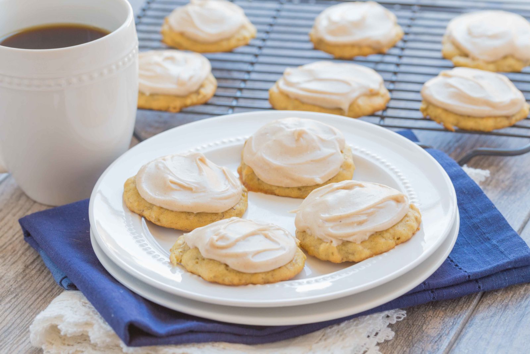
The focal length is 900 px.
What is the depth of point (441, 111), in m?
0.653
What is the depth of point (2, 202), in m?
0.610
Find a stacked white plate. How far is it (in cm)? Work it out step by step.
Position in the image: (317, 278)
Opposite edges: (91, 233), (457, 222)
Span in the image = sqrt((457 - 91)**2 + (233 - 222)**2) = 366 px
True span ~ 20.4 cm
Depth = focal length * true span / span in the image = 900 * 20.4 / 366 = 50.2 cm
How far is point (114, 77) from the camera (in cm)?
55.7
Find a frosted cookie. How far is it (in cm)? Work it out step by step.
Position in the image: (239, 252)
Opposite edges: (171, 250), (305, 257)
Span in the image = sqrt((305 - 171)**2 + (257 - 250)**2) = 134 px
True span ~ 7.1 cm
Depth = focal length * true span / span in the image = 900 * 7.1 / 134 = 47.7 cm
